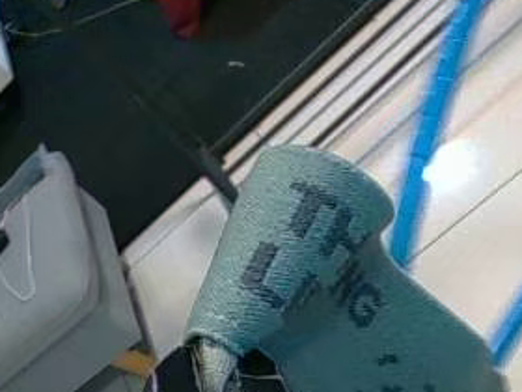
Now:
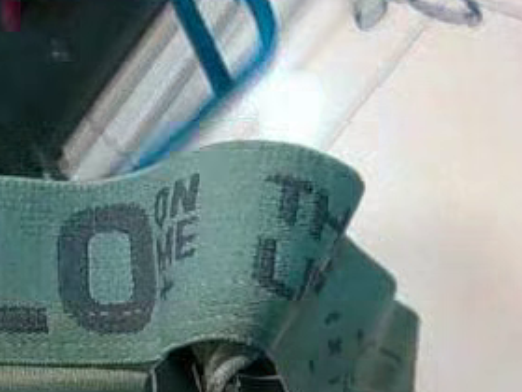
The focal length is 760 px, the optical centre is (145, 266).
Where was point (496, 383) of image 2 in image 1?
out of view
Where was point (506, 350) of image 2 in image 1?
out of view
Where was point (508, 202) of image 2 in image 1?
out of view
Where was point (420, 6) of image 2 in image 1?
out of view
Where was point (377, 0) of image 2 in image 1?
out of view
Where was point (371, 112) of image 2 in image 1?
out of view
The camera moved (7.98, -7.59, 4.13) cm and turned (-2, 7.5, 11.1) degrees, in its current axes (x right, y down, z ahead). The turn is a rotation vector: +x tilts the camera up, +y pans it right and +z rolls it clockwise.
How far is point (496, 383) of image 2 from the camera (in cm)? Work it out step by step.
Same point in image 1: out of view, so can't triangulate
Estimated depth ≈ 88.9 cm
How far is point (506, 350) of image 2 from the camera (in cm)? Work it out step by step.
Same point in image 1: out of view, so can't triangulate
Estimated depth ≈ 89.5 cm
